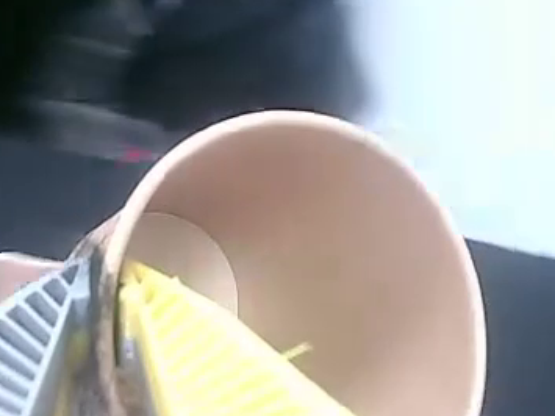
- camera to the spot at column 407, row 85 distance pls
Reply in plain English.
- The spot at column 407, row 85 sits about 39.1 inches away.
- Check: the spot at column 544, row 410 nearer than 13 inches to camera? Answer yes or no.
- No.
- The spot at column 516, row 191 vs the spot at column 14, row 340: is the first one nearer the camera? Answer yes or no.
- No.
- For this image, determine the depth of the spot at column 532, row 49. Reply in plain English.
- It's about 34.3 inches away.
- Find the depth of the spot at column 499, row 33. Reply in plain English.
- Close to 35.2 inches.
